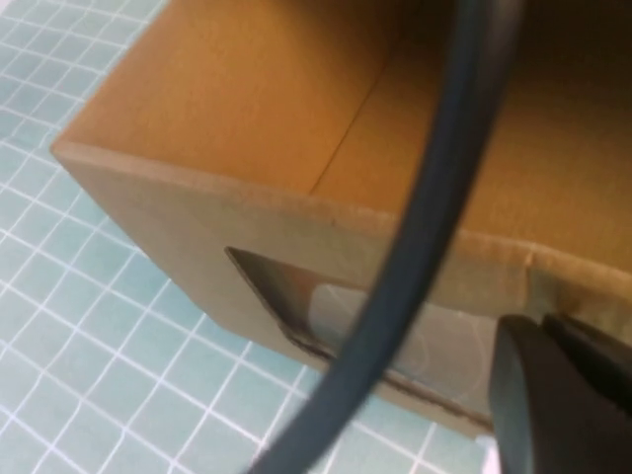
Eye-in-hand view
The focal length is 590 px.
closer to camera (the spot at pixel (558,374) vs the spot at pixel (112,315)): The spot at pixel (558,374).
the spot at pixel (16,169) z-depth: 46.5 cm.
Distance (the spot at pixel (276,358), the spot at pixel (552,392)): 24.7 cm.
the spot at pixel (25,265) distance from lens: 40.7 cm.
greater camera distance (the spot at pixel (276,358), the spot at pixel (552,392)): The spot at pixel (276,358).
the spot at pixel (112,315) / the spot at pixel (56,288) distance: 5.0 cm.
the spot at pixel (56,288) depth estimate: 38.9 cm.
